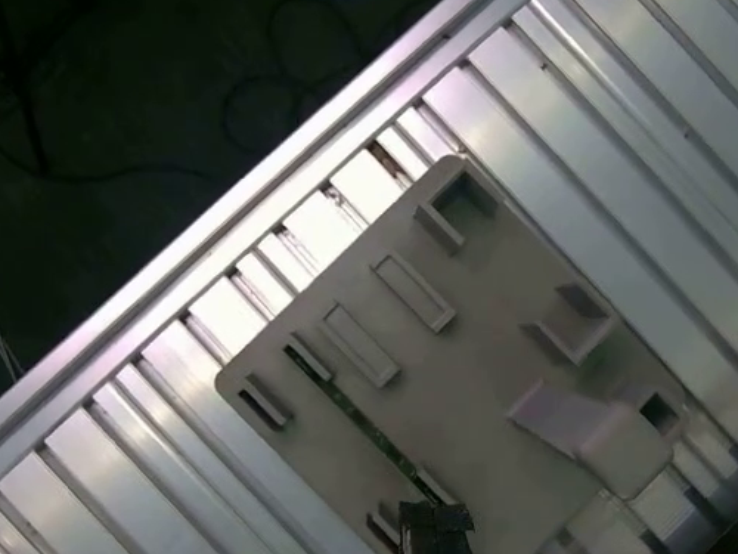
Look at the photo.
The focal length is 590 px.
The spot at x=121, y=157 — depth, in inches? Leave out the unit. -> 47.6
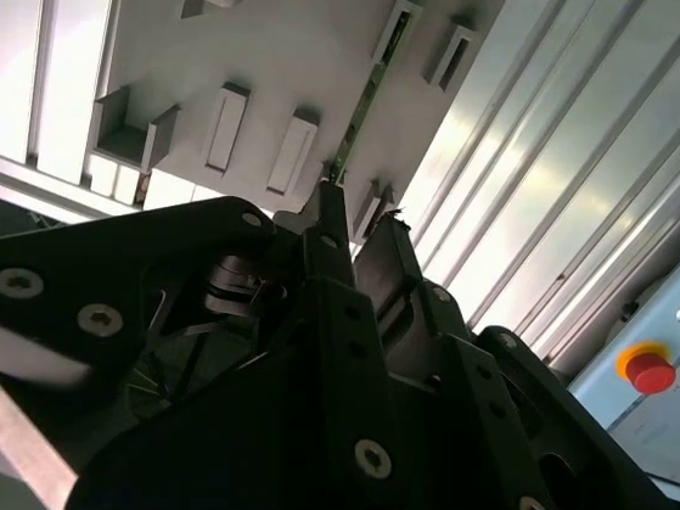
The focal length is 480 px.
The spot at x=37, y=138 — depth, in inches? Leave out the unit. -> 12.9
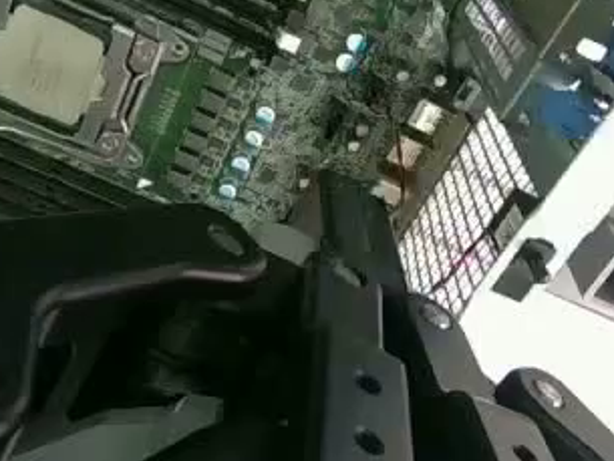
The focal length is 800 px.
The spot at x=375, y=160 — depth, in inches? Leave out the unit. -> 14.1
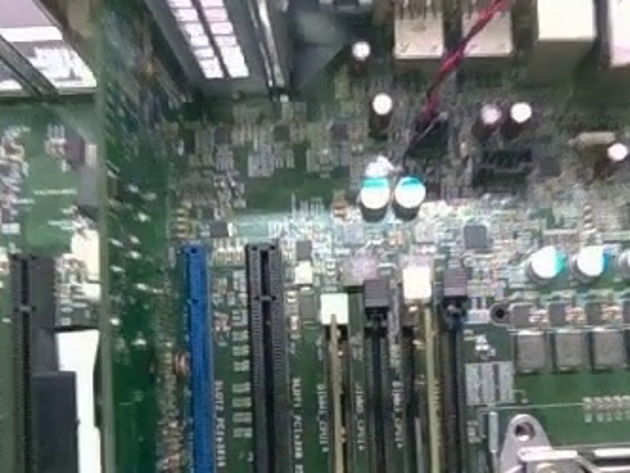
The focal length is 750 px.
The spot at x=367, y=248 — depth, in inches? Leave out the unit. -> 8.1
